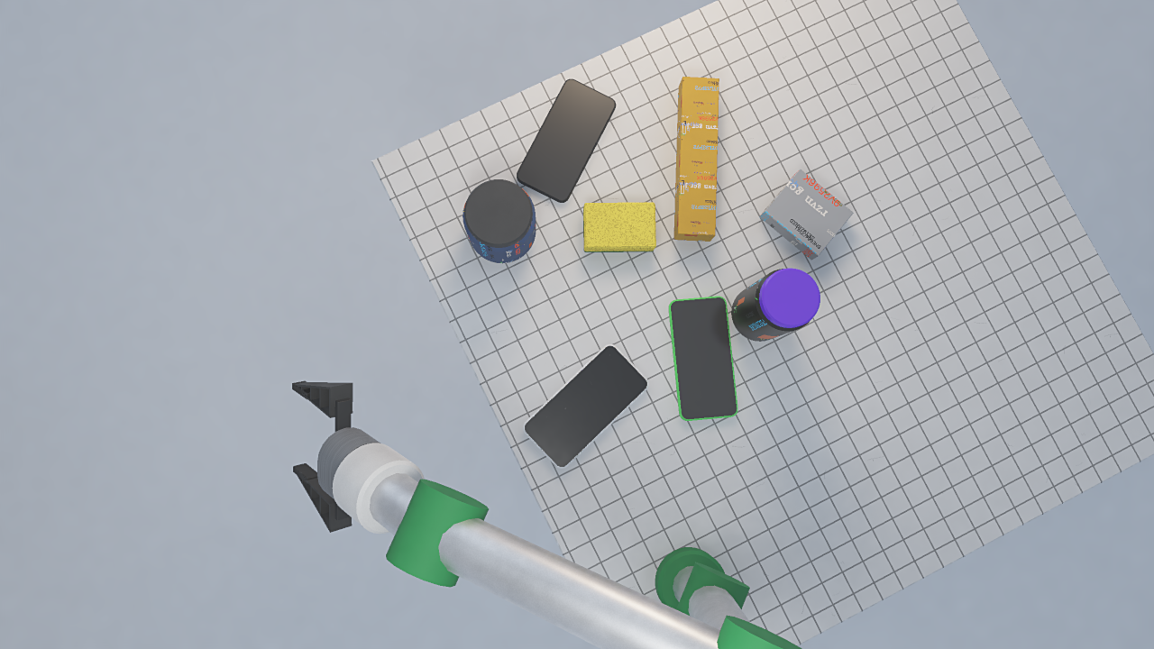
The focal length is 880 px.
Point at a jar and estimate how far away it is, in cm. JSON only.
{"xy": [775, 305], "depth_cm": 94.6}
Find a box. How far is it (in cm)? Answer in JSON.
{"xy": [696, 159], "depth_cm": 107.8}
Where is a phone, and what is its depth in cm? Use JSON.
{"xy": [585, 406], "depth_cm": 106.7}
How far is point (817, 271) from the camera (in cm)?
110.5
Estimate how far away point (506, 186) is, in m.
1.000
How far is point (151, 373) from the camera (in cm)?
191.6
